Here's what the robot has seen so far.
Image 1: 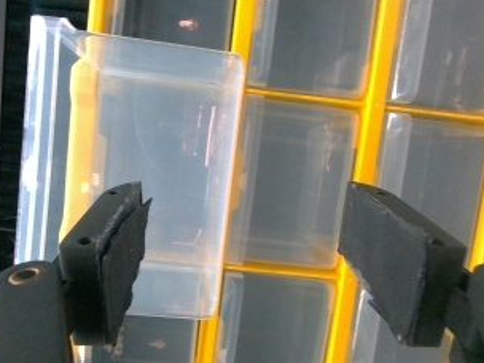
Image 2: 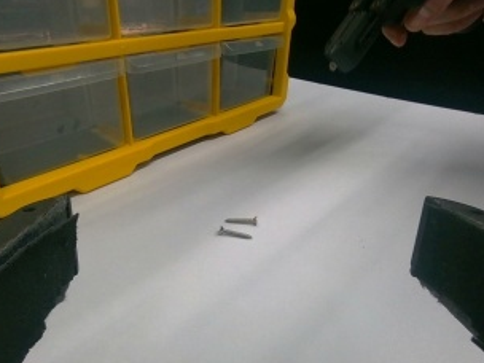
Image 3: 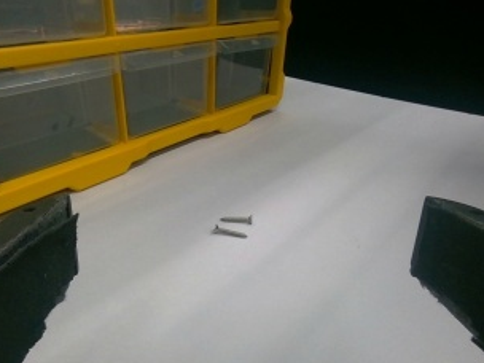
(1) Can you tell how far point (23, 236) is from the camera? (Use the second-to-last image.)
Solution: roughly 6.9 cm
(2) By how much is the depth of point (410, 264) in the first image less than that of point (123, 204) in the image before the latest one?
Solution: 20.2 cm
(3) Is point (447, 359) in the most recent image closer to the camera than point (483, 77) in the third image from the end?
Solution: yes
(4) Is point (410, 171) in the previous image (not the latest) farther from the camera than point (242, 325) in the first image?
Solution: yes
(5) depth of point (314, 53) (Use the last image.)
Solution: roughly 63.0 cm
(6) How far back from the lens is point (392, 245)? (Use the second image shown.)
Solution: roughly 25.7 cm
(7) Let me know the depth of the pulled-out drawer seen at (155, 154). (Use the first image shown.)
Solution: roughly 19.9 cm
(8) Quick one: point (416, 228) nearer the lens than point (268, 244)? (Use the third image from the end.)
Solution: yes
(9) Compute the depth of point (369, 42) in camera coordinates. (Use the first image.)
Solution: roughly 23.9 cm
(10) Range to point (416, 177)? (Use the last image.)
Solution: roughly 35.1 cm
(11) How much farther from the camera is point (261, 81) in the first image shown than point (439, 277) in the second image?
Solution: 15.9 cm
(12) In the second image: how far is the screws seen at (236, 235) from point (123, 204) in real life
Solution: roughly 9.9 cm
